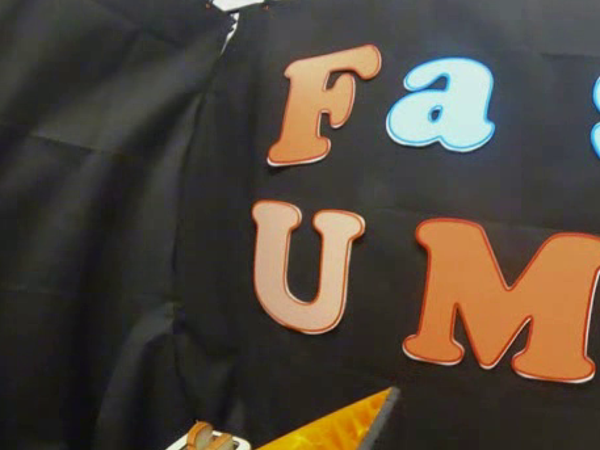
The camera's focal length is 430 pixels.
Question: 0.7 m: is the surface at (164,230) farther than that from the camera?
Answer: Yes.

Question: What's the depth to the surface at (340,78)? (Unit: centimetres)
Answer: 97.9 cm or so.

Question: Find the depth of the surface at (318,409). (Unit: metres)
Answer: 0.915 m, roughly.

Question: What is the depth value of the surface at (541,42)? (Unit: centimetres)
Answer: Approximately 70.5 cm.

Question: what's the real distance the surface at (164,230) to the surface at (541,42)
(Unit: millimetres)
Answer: About 1042 mm apart.

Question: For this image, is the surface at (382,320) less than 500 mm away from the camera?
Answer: No.

